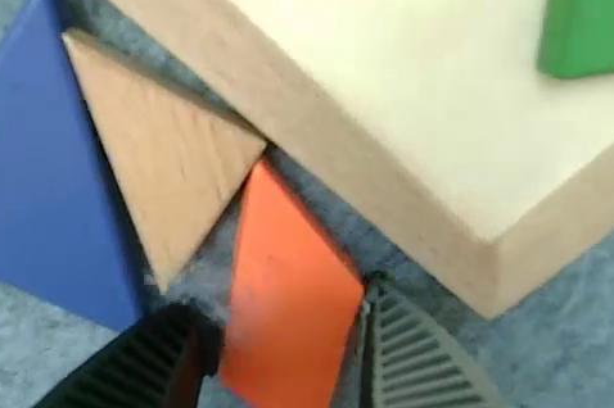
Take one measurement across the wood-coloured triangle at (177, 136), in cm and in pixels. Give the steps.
Physical span ≈ 2.1 cm
Edges: (109, 163), (230, 116)
Span in the image = √((230 - 109)² + (163 - 116)²) = 130 px
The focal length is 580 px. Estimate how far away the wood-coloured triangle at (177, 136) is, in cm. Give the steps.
Distance = focal length × physical span / span in the image = 580 × 2.1 / 130 = 9.4 cm
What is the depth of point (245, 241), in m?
0.101
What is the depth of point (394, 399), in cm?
8.8
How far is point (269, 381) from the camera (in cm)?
11.8
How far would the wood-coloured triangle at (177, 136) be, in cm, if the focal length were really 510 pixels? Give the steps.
Distance = focal length × physical span / span in the image = 510 × 2.1 / 130 = 8.2 cm
